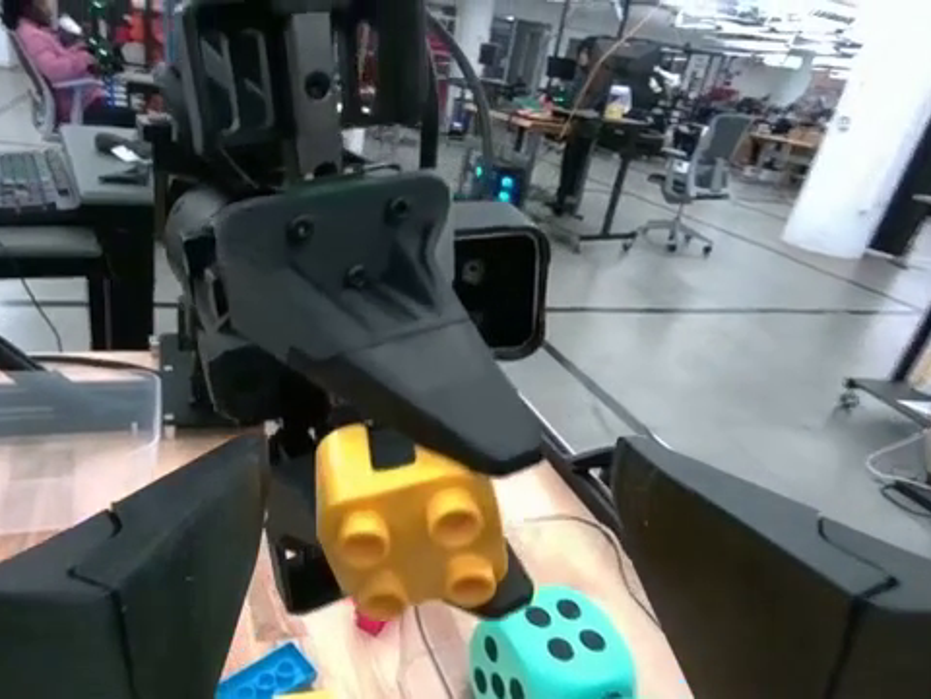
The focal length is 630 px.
If the turquoise die at (x=555, y=645) stays put and the brick at (x=404, y=509) is nudged so they separate, which way is the brick at (x=404, y=509) nudged, left or right, as the camera sees it?
A: right
B: left
B

If the brick at (x=404, y=509) were pushed straight away from the turquoise die at (x=555, y=645), which way would it move from the camera's view, left or right?
A: left
B: right
A

If a waterline drawn on the image rose steadily from its bottom edge, which of the turquoise die at (x=555, y=645) or the brick at (x=404, y=509) would it reach last?
A: the brick
B: the turquoise die
A

In a depth visualization where nearer surfaces are drawn brighter, which would appear brighter, the turquoise die at (x=555, y=645) or the brick at (x=404, y=509)?
A: the turquoise die
B: the brick
B

If the photo is rotated 90 degrees clockwise, which ends up farther right: the turquoise die at (x=555, y=645) or the brick at (x=404, y=509)?
A: the turquoise die
B: the brick
B

Suppose the turquoise die at (x=555, y=645) and the brick at (x=404, y=509) were shifted, keeping their distances from the camera, so it looked straight through both. Which would be in front, the turquoise die at (x=555, y=645) or the brick at (x=404, y=509)?
A: the turquoise die
B: the brick
B

